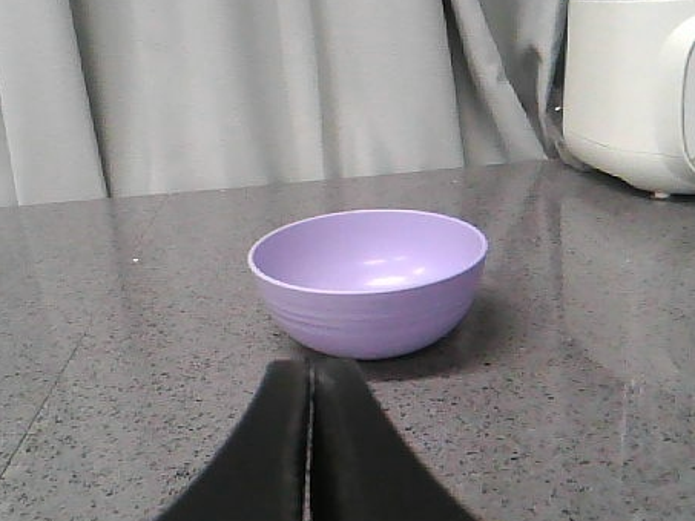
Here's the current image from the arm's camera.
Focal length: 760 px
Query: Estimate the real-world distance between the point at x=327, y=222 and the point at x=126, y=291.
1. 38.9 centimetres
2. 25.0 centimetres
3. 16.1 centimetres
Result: 3
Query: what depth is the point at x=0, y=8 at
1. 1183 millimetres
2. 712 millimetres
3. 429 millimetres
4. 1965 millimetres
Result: 2
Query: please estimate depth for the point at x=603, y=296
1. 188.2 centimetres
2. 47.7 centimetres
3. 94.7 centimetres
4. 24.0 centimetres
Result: 2
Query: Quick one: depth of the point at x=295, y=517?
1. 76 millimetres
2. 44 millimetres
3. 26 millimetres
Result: 1
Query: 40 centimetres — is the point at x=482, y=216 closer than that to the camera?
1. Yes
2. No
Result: 2
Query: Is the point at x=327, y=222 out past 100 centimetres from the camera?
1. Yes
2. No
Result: 2
